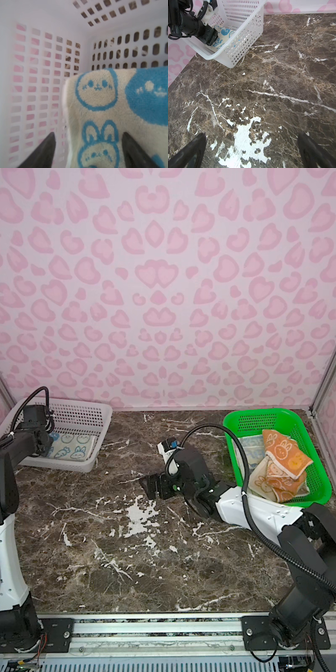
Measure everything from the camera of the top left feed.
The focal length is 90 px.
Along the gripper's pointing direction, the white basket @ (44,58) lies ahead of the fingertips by 6.0 cm.
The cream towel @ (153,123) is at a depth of 7.6 cm.
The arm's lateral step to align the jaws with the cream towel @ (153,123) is 5.4 cm to the right.
